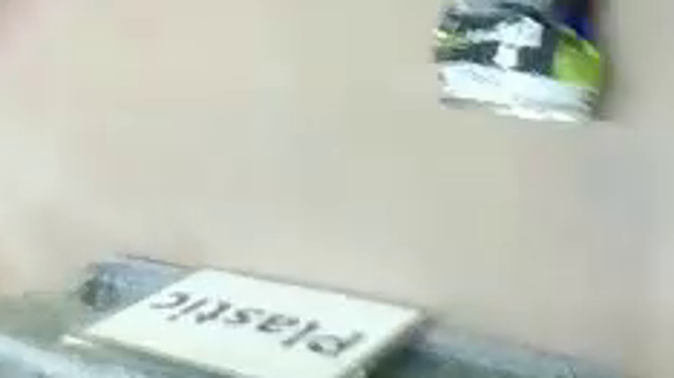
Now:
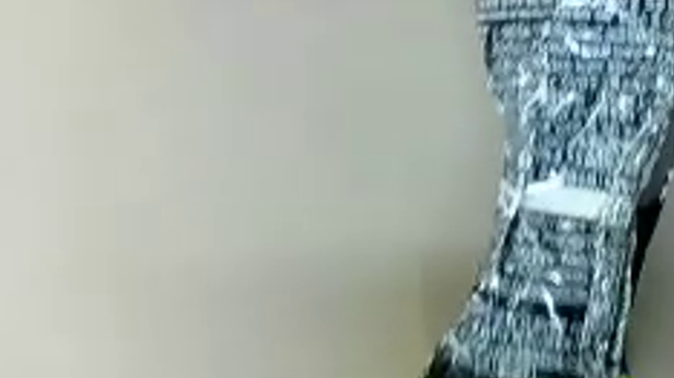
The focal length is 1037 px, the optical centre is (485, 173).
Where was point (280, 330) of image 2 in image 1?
[384, 38]
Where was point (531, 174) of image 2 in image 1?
out of view
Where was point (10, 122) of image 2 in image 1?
out of view
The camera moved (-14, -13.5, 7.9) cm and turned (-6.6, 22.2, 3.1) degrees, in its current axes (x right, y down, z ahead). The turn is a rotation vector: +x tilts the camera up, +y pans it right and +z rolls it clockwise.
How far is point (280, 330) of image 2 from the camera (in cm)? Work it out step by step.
Same point in image 1: (384, 38)
Lens distortion: small
With the camera's turn undone = (384, 38) rotated by (6.6, -22.2, -3.1) degrees = (-82, -94)
Disparity in y = -94 - 330 = -424 px
Pixels from centre = -94 - 173 = -267 px
Depth = (focal length · move down - pixels from centre · move ahead) / disparity = (1037 · (-13.5) - (-267) · 7.9) / (-424) = (-13999.5 - (-2109.3)) / (-424) = -11890.2 / (-424) = 28.0 cm
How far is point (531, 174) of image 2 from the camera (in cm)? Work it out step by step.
Same point in image 1: out of view, so can't triangulate
Depth by eye ≈ 22.8 cm
